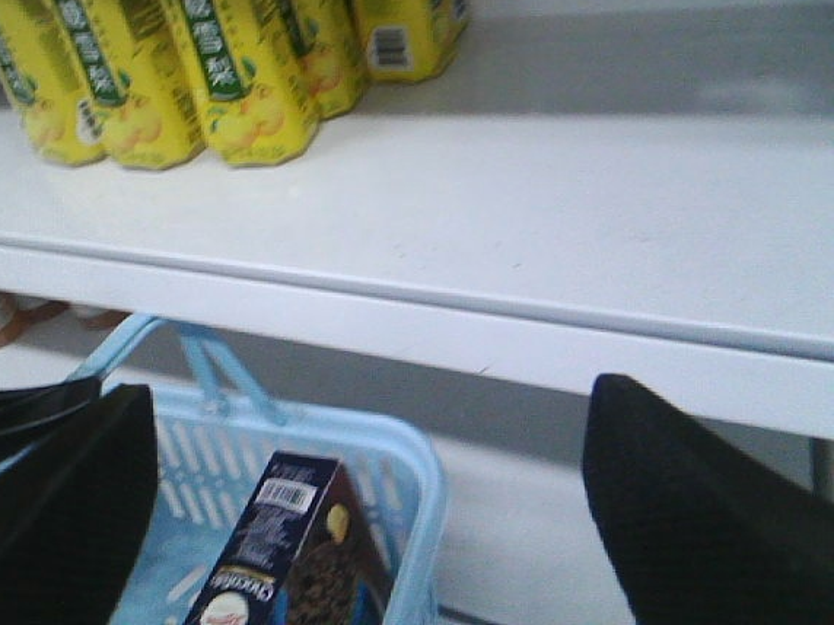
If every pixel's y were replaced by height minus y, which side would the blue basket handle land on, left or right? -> left
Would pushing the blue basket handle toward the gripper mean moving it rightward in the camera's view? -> yes
